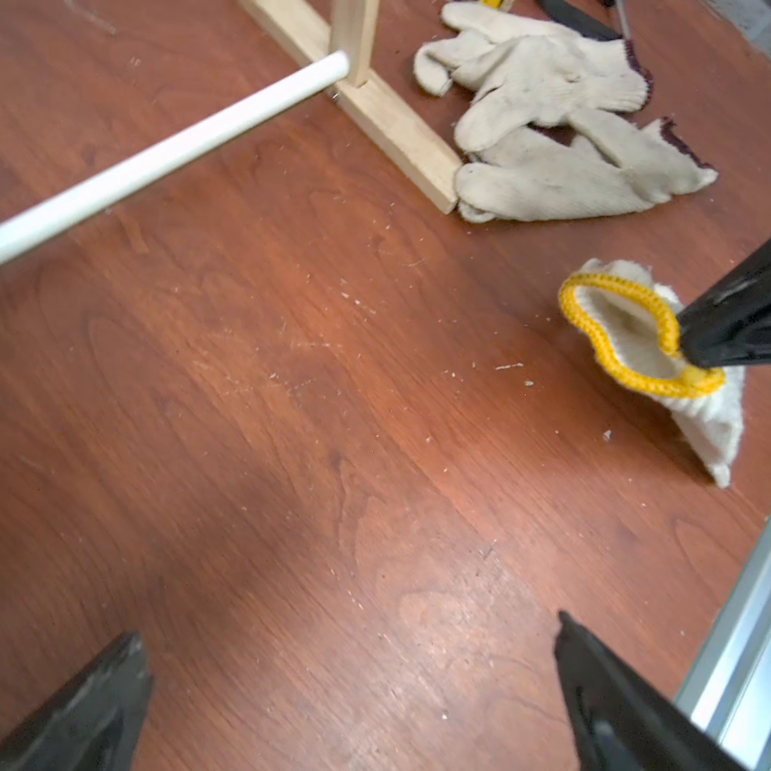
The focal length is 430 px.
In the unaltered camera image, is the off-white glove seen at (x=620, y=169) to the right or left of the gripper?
Right

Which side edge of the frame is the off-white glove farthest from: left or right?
Left

